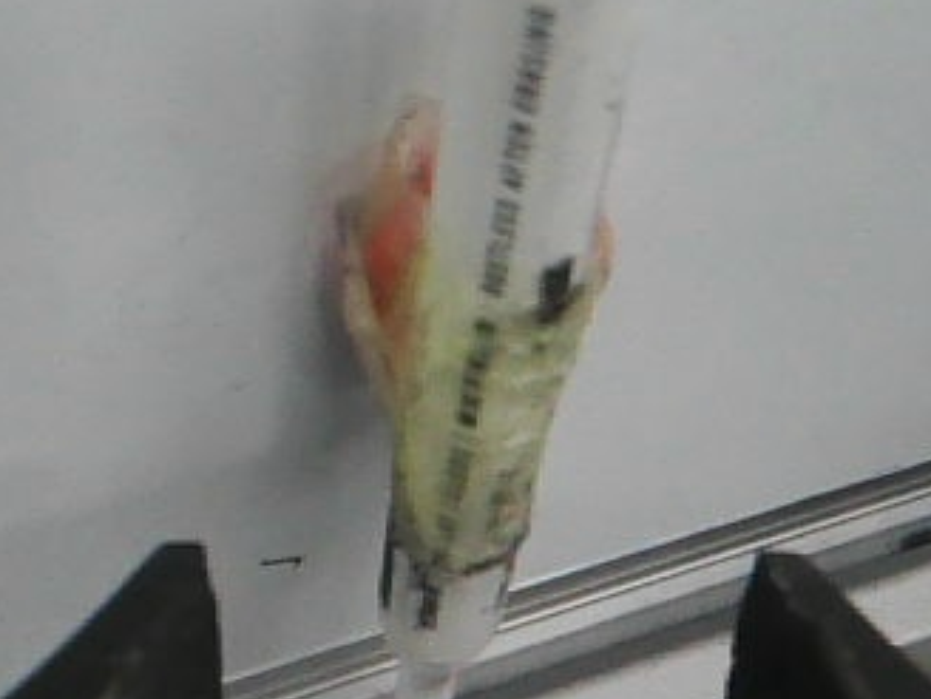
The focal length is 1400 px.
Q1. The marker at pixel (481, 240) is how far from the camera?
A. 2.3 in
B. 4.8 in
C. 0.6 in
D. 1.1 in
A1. B

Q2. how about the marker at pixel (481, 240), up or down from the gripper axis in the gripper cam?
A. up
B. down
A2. A

